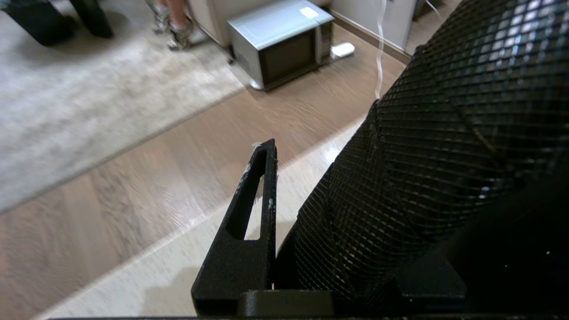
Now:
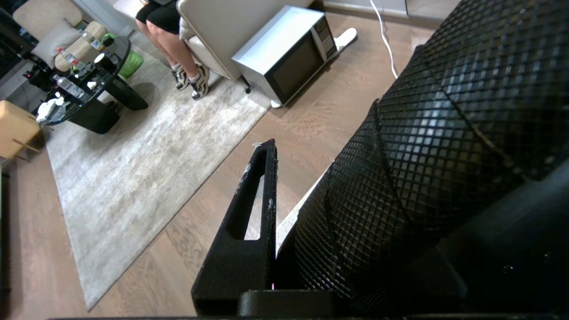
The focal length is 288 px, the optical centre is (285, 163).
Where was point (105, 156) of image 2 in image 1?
[40, 71]
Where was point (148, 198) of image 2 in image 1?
[81, 132]
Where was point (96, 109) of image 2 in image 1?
[49, 15]
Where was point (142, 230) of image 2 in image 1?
[61, 164]
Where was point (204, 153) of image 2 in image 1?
[163, 106]
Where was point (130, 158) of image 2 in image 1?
[73, 84]
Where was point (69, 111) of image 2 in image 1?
[14, 4]
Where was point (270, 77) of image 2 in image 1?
[263, 55]
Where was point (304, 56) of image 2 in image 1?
[301, 49]
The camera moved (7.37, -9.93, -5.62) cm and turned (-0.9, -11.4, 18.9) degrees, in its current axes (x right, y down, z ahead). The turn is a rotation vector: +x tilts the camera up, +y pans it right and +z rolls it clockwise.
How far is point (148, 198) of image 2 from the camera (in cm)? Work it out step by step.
Same point in image 1: (81, 132)
Lens distortion: small
With the camera's turn undone = (81, 132) rotated by (0.9, 11.4, -18.9) degrees = (157, 183)
Shift in y = 183 - 198 = -15 px
Pixels from centre = 183 - 163 = 20 px
Depth = (focal length * move down - pixels from centre * move ahead) / shift = (288 * (-9.93) - 20 * (-5.62)) / (-15) = (-2859.84 - (-112.4)) / (-15) = -2747.44 / (-15) = 183.2 cm
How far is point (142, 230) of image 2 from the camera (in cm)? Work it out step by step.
Same point in image 1: (61, 164)
Lens distortion: small
With the camera's turn undone = (61, 164) rotated by (0.9, 11.4, -18.9) degrees = (151, 215)
Shift in y = 215 - 230 = -15 px
Pixels from centre = 215 - 163 = 52 px
Depth = (focal length * move down - pixels from centre * move ahead) / shift = (288 * (-9.93) - 52 * (-5.62)) / (-15) = (-2859.84 - (-292.24)) / (-15) = -2567.6 / (-15) = 171.2 cm
